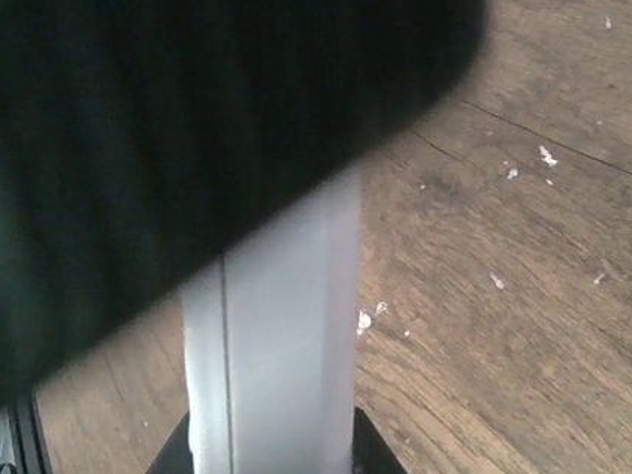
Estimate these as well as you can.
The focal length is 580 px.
Prompt: Camera-wise, the surface at (289, 334) or the surface at (602, 9), which is closer?
Response: the surface at (289, 334)

Prompt: Please tell me the depth of the surface at (341, 316) as seen from the camera.
Response: 60 millimetres

Prompt: Tell me the distance from the camera to the surface at (580, 148).
Response: 300 millimetres

Prompt: For this image, determine the depth of the surface at (490, 371).
Response: 294 millimetres

Prompt: What's the as-the-crow-flies distance from the surface at (616, 319) to the surface at (514, 391)?
Response: 57 millimetres

Prompt: What's the distance to the surface at (616, 319) from the camera position?
Response: 263 millimetres

Prompt: Depth of the surface at (514, 391) from the viewer?
Response: 282 millimetres

